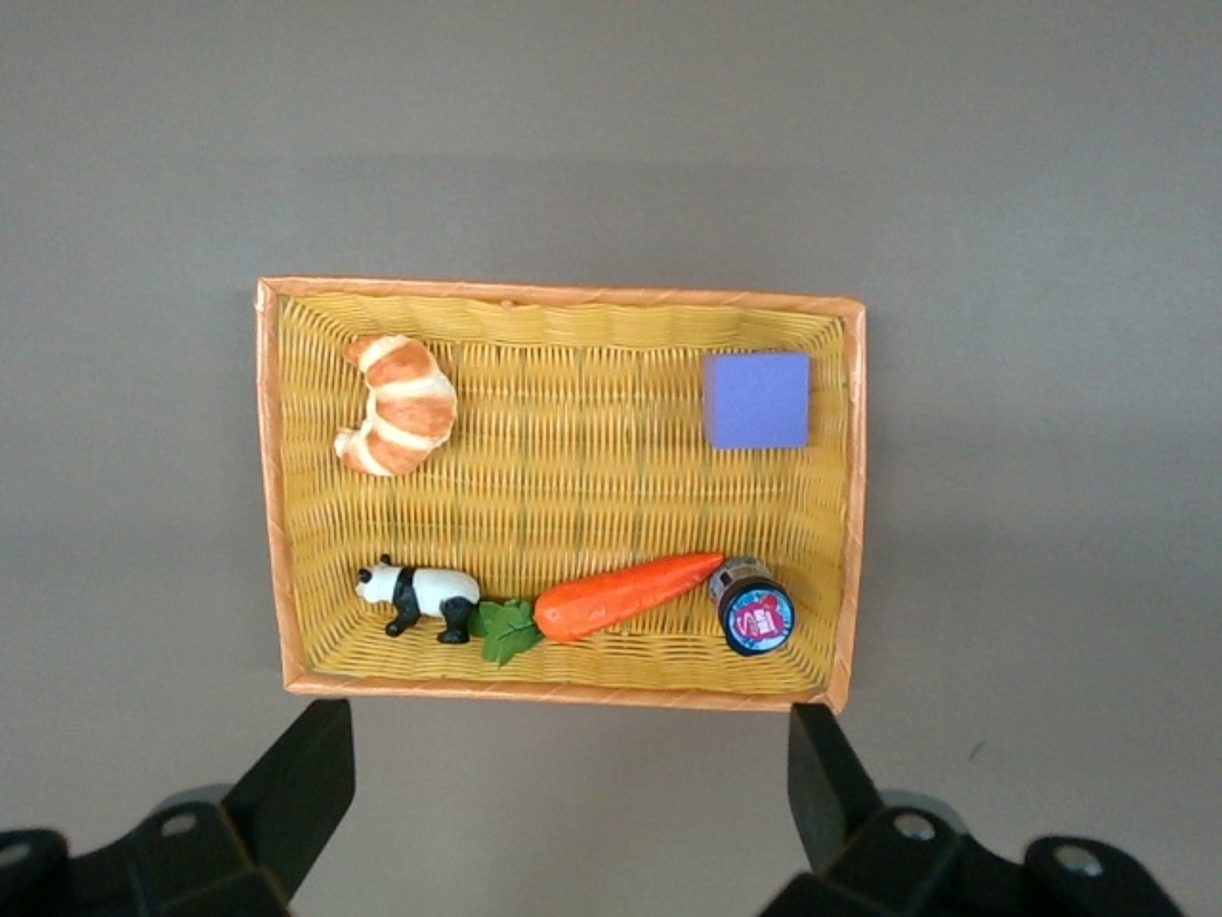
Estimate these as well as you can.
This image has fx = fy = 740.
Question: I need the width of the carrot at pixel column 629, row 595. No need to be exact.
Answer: Something like 0.03 m.

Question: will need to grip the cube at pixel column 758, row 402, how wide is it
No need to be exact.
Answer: Roughly 0.07 m.

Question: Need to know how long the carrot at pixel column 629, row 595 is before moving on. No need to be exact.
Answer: 0.14 m end to end.

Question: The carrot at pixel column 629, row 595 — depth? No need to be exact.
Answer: Somewhere near 0.53 m.

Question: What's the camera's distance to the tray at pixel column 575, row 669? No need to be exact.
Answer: Approximately 0.53 m.

